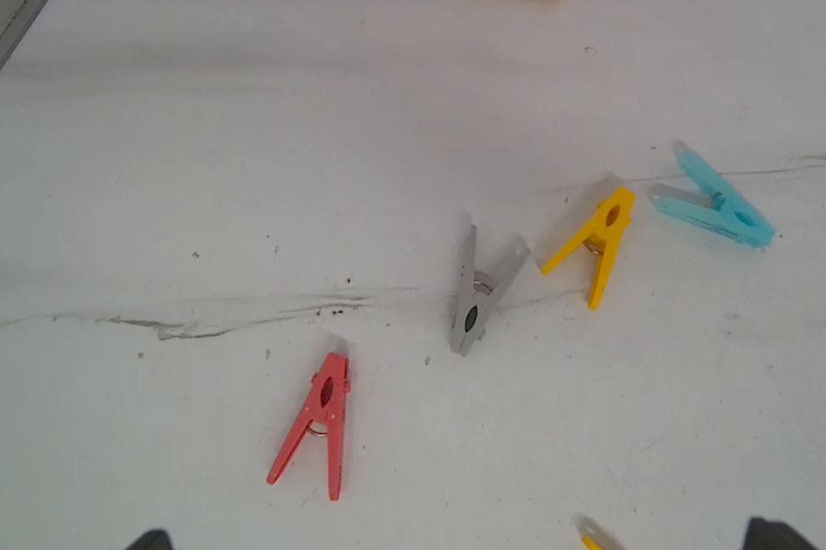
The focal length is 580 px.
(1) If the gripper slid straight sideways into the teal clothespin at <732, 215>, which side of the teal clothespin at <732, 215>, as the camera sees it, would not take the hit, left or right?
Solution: right
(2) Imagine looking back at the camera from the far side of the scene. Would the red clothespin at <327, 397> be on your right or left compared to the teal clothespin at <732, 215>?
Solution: right
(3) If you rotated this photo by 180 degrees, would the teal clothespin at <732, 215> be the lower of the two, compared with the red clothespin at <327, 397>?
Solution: yes
